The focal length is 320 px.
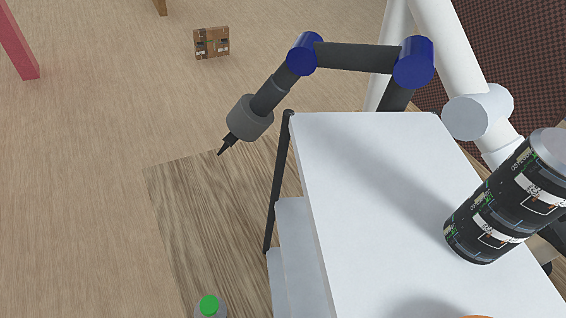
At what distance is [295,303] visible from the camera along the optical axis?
448 millimetres

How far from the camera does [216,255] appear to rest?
703 millimetres

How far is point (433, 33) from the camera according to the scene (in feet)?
1.816

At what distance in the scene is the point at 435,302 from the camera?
0.272 m

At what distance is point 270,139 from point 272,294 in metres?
0.459

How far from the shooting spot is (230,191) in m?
0.819

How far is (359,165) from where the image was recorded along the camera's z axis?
36.7 cm

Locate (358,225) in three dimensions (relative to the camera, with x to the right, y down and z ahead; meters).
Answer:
(0.075, 0.066, 0.314)

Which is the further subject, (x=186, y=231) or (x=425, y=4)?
(x=186, y=231)

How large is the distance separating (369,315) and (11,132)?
7.365 ft

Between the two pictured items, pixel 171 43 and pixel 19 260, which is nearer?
pixel 19 260

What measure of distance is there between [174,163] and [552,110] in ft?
4.562

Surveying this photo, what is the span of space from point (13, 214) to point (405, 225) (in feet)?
5.954

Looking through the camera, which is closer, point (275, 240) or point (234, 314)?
point (234, 314)

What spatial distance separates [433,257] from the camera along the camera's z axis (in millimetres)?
300

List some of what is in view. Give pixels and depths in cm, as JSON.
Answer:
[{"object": "bottle", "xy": [210, 308], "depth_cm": 50.8}, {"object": "can", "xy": [512, 200], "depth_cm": 23.8}]

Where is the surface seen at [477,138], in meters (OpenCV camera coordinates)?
(0.333, -0.035, 0.545)

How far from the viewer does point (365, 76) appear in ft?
8.544
